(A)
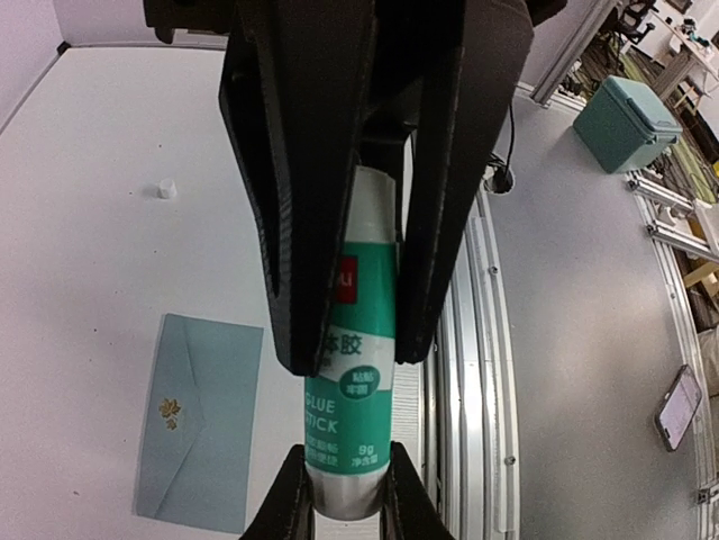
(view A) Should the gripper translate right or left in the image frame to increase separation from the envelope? right
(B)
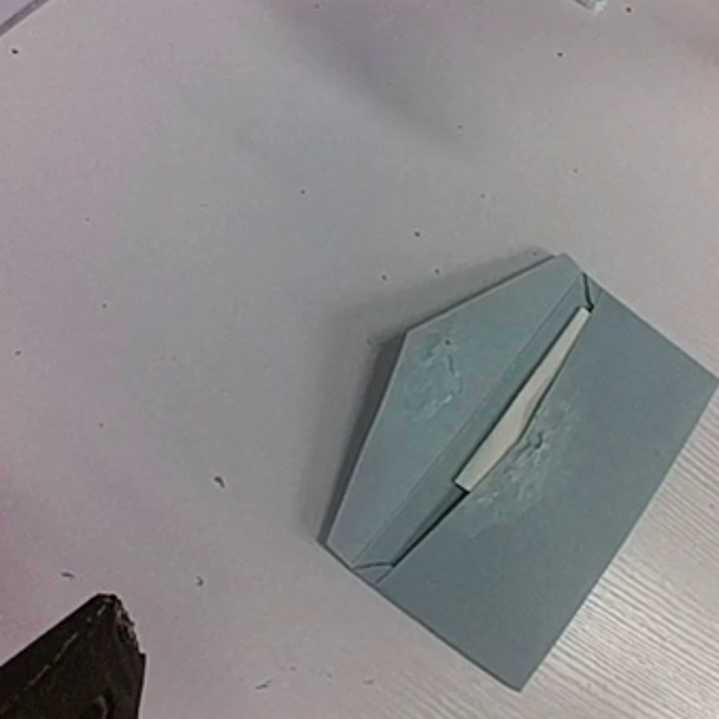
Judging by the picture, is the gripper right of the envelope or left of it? left
